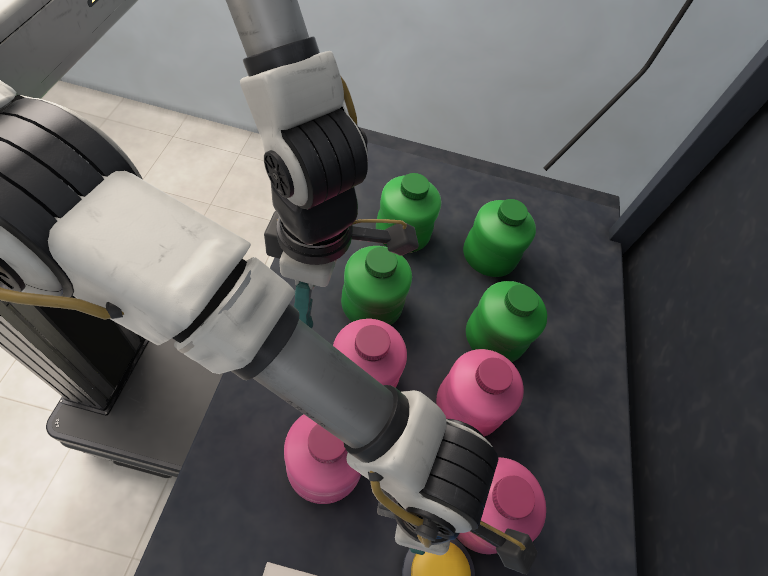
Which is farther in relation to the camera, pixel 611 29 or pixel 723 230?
pixel 611 29

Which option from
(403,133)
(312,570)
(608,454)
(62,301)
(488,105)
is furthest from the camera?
(403,133)

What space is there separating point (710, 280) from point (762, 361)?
18.3cm

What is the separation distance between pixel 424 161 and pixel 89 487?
1281mm

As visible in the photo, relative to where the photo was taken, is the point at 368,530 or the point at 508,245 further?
the point at 508,245

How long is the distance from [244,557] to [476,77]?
1.637 metres

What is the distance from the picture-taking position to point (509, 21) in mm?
1564

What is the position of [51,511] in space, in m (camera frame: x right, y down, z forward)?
(-0.907, 0.610, 1.340)

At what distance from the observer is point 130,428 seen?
49.06 inches

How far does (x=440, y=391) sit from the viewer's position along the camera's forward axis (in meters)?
0.781

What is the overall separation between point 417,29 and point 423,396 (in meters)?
1.625

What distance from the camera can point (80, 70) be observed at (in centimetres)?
213.4

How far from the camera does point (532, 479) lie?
0.655 meters

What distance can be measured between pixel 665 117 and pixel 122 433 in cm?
195.6

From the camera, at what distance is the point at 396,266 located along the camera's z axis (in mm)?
773

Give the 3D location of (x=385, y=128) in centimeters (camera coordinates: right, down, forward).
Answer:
(0.6, -65.6, 201.9)

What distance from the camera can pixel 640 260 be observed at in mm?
1016

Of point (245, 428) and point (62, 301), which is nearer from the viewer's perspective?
point (62, 301)

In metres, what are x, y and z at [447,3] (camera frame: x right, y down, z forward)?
(0.202, -0.905, 1.562)

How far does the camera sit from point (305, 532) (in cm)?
68.3

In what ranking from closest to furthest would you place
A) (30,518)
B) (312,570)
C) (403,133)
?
(312,570)
(30,518)
(403,133)

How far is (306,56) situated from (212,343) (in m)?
0.203

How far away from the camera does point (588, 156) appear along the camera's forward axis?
6.262ft
